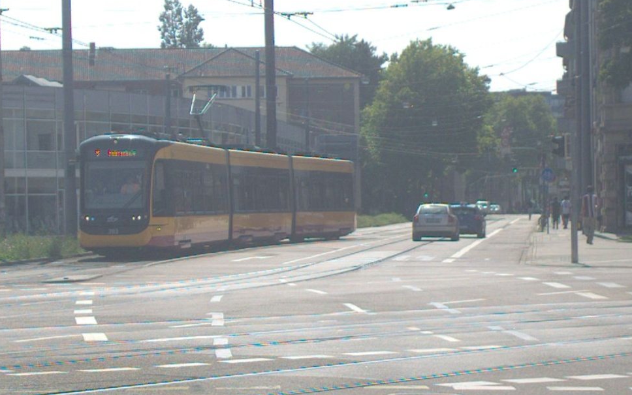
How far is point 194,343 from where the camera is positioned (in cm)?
2275

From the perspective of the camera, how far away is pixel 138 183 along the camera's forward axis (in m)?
62.1

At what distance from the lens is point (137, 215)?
60433mm

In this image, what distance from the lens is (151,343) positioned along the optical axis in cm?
2285

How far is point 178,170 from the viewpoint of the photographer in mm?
61838

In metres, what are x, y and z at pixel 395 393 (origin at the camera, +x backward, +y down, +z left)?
(-17.01, 1.48, -0.60)

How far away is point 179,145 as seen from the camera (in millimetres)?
61493

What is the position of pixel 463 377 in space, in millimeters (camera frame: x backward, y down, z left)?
(-18204, 1449, -1202)

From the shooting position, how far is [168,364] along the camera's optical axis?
2000cm

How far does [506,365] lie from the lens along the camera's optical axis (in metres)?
19.4

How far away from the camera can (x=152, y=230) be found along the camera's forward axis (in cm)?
6033
